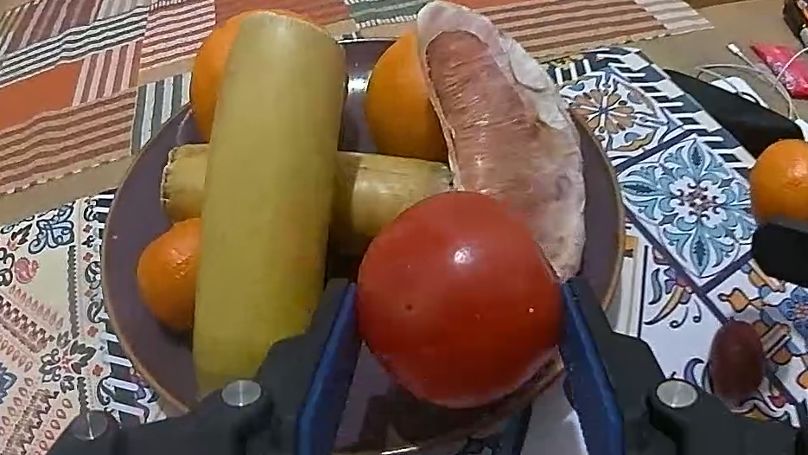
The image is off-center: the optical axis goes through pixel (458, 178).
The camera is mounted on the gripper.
In the camera's frame, with x right, y up, z backward, what is the (x, y, z) position of the peeled pomelo wedge in millimetres?
15, 1, -163

